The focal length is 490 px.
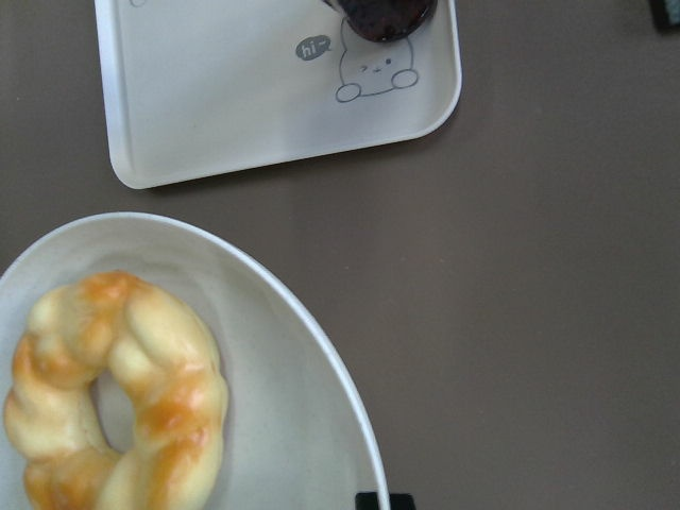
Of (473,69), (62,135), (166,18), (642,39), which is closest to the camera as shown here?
(642,39)

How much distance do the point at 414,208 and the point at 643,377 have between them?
0.545ft

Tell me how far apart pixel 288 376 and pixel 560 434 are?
0.696 feet

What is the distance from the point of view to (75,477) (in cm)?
17.2

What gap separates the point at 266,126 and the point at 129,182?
0.15 meters

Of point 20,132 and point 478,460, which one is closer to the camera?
point 478,460

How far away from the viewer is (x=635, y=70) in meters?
0.27

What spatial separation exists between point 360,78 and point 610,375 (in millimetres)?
246

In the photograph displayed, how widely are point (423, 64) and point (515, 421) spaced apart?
0.775 ft

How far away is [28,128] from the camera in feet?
1.66

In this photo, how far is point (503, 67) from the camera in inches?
11.81

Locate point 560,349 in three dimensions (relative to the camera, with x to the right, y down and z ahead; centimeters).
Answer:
(13.2, 5.7, 29.5)

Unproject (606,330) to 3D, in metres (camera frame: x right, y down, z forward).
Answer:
(0.153, 0.045, 0.284)

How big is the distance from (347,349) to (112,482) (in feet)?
0.69

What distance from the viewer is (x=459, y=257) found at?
1.046ft

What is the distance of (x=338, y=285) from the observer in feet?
1.18

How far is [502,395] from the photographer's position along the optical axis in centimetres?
31.1

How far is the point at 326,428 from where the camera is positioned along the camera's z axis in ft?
0.52

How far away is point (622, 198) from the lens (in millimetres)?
277

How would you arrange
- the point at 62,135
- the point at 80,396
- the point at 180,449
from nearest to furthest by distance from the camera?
the point at 180,449, the point at 80,396, the point at 62,135

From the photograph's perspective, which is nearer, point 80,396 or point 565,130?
point 80,396

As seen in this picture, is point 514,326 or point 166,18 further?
point 166,18

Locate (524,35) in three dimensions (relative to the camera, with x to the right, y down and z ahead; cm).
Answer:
(11.0, -13.1, 29.4)
